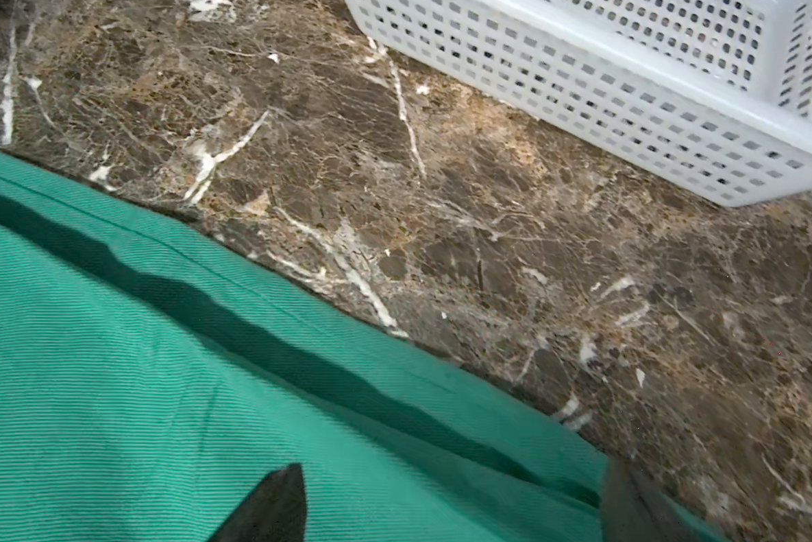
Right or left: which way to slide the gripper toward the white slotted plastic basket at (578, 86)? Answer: right
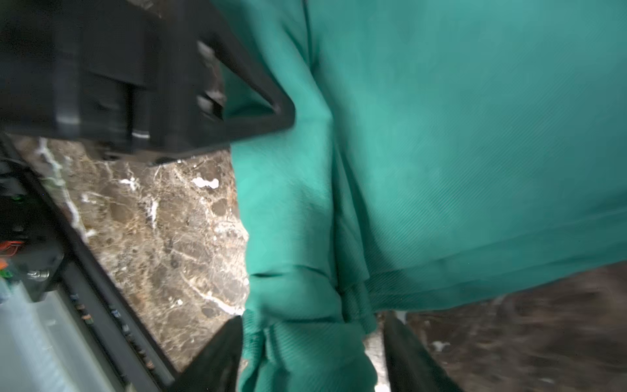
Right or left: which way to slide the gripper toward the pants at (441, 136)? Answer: right
